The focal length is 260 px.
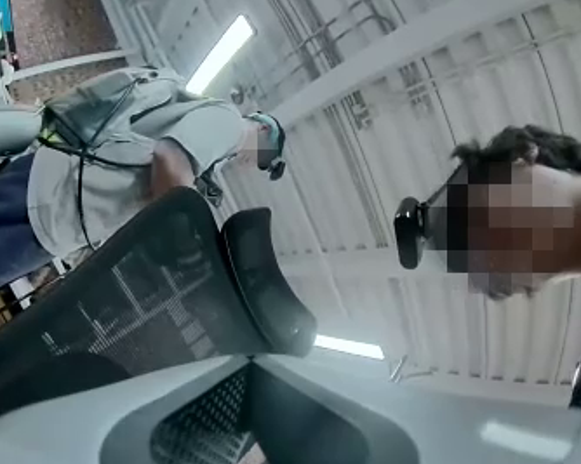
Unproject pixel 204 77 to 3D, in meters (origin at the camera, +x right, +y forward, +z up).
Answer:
(-0.705, 1.969, 1.344)

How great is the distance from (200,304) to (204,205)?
0.162 metres

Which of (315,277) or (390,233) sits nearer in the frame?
(390,233)

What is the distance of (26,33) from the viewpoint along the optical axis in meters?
1.661

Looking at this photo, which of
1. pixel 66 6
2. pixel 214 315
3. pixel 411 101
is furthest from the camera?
pixel 66 6

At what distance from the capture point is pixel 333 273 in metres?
2.581

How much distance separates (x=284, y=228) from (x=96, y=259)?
2.853 metres

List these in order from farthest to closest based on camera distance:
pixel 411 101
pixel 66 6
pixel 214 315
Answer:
pixel 66 6, pixel 411 101, pixel 214 315

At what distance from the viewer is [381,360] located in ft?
7.602

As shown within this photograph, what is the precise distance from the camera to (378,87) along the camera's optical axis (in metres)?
1.776

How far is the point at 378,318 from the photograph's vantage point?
2.864 metres

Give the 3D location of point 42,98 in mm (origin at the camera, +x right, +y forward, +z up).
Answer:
(-2598, 1851, 1447)

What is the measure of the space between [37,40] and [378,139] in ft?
12.859

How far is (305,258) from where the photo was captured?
9.799ft

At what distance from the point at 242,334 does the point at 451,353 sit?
282.9cm

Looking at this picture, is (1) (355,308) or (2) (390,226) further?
(1) (355,308)

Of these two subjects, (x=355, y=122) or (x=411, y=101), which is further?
(x=355, y=122)

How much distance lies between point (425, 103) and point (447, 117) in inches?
7.00

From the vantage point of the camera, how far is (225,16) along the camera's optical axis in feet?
6.937

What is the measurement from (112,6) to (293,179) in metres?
3.426

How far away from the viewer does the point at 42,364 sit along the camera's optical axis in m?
0.181

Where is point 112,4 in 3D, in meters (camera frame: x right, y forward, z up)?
(-2.252, 2.286, 3.083)

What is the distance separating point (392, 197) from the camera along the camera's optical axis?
2.150 m
